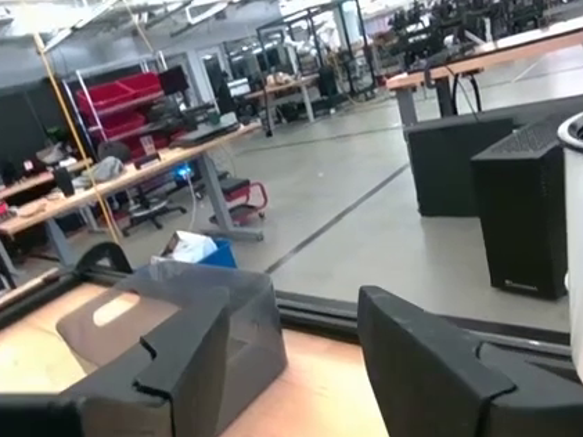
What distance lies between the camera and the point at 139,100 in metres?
5.07

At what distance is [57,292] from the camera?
0.71 meters

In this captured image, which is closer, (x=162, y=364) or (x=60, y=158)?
(x=162, y=364)

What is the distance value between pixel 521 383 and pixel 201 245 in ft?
8.65

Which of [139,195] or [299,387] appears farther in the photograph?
[139,195]

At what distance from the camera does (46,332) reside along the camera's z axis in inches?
23.49

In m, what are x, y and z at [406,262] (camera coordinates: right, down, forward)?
(0.561, 0.218, 2.282)

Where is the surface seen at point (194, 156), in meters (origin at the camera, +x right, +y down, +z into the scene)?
(-0.608, -0.382, 2.754)

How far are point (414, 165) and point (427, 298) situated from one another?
37.05 inches

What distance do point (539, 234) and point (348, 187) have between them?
2.10 meters

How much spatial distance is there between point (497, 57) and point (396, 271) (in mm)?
1079

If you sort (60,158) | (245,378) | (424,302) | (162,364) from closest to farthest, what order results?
(162,364)
(245,378)
(424,302)
(60,158)

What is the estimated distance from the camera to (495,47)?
227.0 cm

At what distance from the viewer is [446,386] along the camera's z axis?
2.72 inches

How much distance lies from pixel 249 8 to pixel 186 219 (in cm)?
290.1

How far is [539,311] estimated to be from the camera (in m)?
1.67

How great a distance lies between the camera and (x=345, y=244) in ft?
8.75

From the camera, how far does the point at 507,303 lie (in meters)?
1.77

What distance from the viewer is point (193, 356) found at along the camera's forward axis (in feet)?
0.22

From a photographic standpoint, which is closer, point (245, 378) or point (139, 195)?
point (245, 378)

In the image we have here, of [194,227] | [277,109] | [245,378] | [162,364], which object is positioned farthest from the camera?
[277,109]

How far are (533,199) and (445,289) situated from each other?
55.8cm

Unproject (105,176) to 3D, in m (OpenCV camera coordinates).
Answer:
(-1.105, -0.251, 2.574)
